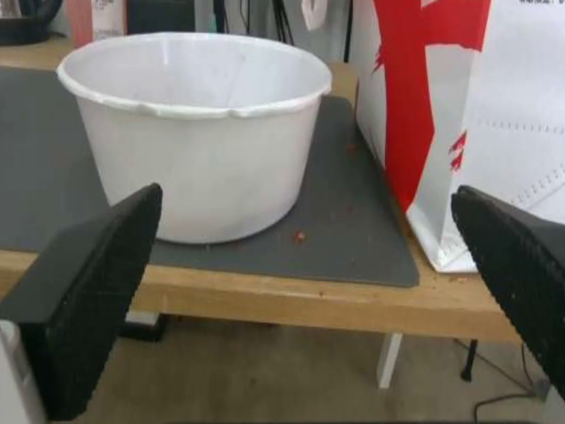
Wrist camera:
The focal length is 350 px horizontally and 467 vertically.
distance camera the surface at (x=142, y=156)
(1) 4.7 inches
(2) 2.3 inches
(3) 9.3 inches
(3)
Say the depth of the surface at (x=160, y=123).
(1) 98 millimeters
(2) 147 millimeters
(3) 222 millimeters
(3)
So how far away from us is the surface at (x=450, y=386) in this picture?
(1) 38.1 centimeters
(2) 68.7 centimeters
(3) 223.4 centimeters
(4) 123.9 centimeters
(4)
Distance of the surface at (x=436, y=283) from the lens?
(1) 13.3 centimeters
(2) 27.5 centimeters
(2)
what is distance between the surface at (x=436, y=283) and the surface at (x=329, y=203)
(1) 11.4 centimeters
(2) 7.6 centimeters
(1)
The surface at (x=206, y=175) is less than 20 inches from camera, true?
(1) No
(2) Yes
(2)
